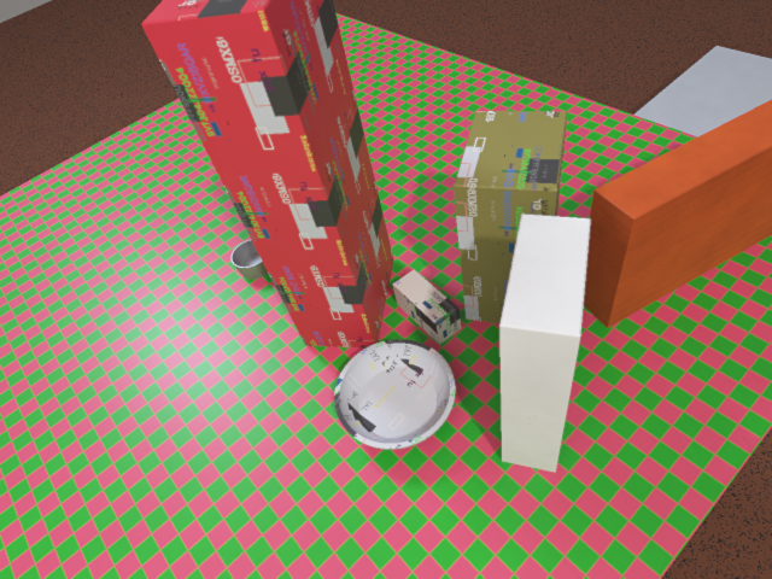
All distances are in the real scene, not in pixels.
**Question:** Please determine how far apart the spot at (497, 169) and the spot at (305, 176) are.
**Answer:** 0.114m

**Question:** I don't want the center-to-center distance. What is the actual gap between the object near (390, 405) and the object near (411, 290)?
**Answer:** 0.015m

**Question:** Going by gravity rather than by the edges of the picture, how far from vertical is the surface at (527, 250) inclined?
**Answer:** 90 deg

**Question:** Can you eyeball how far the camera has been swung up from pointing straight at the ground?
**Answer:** 41 deg

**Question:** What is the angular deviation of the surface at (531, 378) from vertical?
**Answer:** 0 deg

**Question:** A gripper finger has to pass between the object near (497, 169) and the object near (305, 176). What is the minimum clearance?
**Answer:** 0.067m

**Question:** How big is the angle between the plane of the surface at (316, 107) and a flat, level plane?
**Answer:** 90 deg

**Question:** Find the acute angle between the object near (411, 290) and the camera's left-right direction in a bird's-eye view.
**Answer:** 54 deg

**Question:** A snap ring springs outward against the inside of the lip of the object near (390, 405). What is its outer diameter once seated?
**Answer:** 0.076m

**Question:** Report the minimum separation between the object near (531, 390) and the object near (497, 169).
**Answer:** 0.036m

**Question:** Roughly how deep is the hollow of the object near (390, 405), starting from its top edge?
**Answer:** 0.016m

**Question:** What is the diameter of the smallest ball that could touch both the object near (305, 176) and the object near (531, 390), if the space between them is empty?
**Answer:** 0.106m

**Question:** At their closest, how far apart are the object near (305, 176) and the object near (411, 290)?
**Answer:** 0.010m

